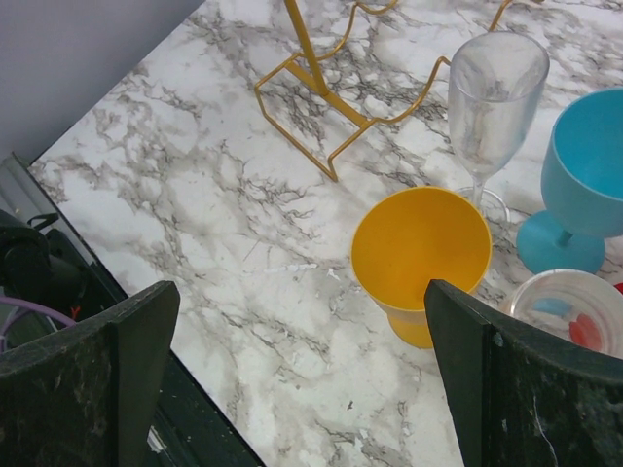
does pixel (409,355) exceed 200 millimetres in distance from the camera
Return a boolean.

true

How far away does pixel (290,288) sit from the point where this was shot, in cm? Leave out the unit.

45.0

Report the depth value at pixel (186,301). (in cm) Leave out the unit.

47.8

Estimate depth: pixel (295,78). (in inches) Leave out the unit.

22.4

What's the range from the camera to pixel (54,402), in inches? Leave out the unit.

3.1

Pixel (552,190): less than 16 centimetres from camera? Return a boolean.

false

